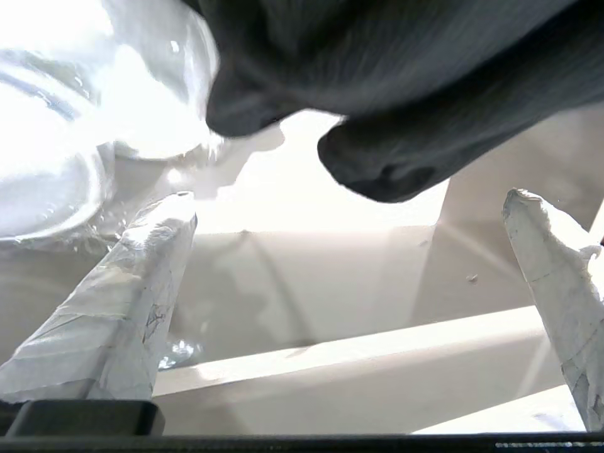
1. Is the spot at pixel (x=468, y=316) further back in the scene than the spot at pixel (x=33, y=165)? Answer yes or no.
Yes
2. Estimate the camera's range to the spot at pixel (x=146, y=50).
The spot at pixel (x=146, y=50) lies at roughly 0.227 m from the camera.
3. Guess how far the spot at pixel (x=273, y=343) is from the lens.
The estimated depth of the spot at pixel (x=273, y=343) from the camera is 0.220 m.
4. the camera and the spot at pixel (x=550, y=397) less than 0.5 m apart? Answer yes or no.
Yes
5. Kindly provide the distance between the spot at pixel (x=273, y=343) and the spot at pixel (x=33, y=165).
The estimated distance from the spot at pixel (x=33, y=165) to the spot at pixel (x=273, y=343) is 0.159 m.
